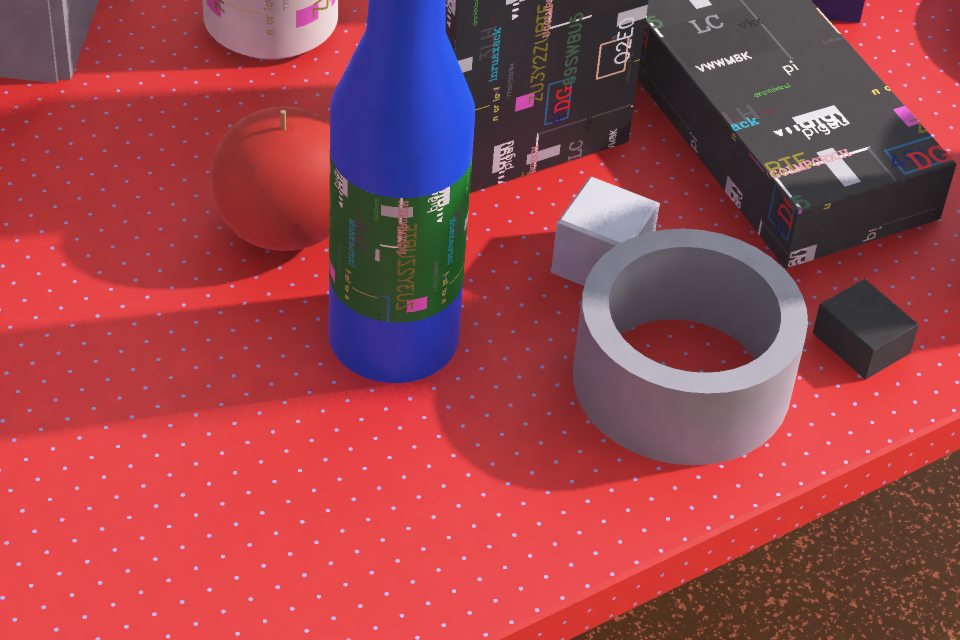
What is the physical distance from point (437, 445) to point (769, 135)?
0.234m

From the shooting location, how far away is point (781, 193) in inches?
40.33

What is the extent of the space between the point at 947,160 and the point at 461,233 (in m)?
0.260

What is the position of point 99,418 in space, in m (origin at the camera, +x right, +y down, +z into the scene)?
(-0.167, 0.043, 0.956)

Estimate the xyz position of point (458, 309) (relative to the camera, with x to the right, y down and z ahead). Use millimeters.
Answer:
(-10, -5, 974)

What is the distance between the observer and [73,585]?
894 mm

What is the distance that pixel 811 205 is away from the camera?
101.8 centimetres

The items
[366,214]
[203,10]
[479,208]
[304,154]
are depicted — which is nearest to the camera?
[366,214]

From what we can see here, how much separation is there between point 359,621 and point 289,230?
7.89 inches

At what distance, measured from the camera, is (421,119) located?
0.873 meters

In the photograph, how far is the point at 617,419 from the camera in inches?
37.50

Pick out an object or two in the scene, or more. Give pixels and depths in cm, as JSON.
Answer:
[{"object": "box", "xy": [792, 123], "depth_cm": 105.7}]

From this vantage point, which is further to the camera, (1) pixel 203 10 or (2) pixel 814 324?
(1) pixel 203 10

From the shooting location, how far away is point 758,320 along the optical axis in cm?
98.7

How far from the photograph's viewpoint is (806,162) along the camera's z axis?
103.8cm

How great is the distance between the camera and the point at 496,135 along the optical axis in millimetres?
1046

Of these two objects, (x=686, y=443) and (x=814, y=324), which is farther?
(x=814, y=324)

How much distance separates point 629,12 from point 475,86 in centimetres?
8.3
